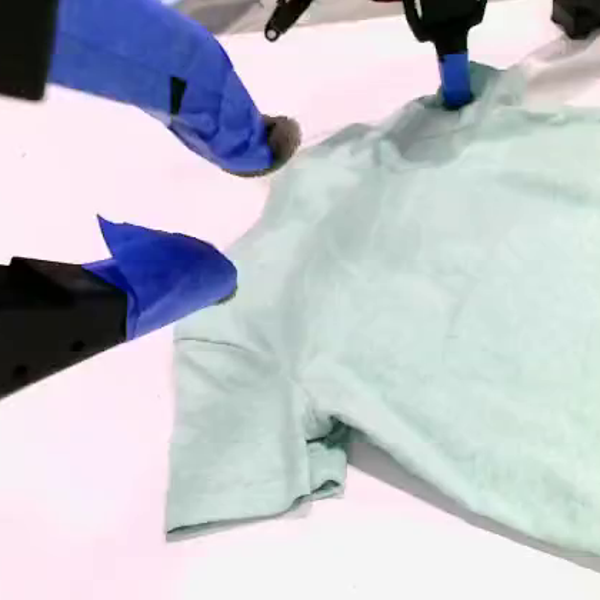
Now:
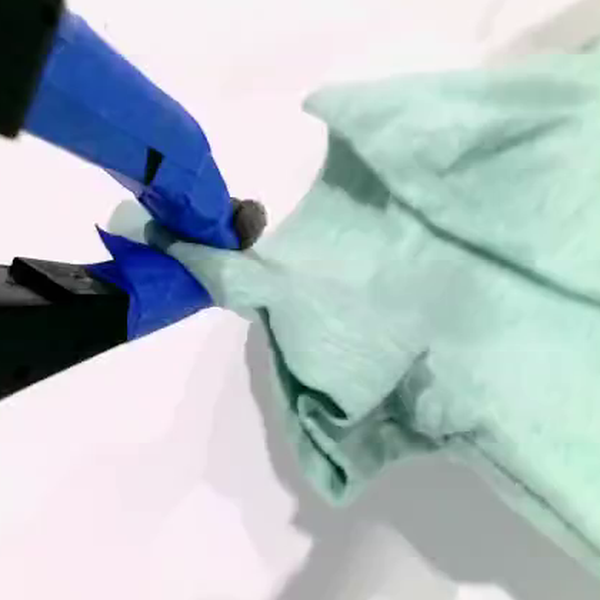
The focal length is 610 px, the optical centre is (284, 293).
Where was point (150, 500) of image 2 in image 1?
[19, 478]
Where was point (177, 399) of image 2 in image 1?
[54, 400]
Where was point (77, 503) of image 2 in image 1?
out of view
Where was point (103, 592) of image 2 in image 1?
out of view
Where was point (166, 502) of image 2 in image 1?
[34, 477]
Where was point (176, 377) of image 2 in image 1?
[54, 385]
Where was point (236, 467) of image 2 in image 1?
[100, 443]
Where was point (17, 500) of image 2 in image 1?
out of view
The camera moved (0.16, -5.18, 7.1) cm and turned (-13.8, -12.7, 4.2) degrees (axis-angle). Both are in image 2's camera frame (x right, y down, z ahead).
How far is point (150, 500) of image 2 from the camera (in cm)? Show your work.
Same point in image 1: (19, 478)
Lens distortion: too large to triangulate
Estimated depth ≈ 20.2 cm
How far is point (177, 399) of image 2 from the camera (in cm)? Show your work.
Same point in image 1: (54, 400)
Lens distortion: too large to triangulate
Estimated depth ≈ 21.4 cm
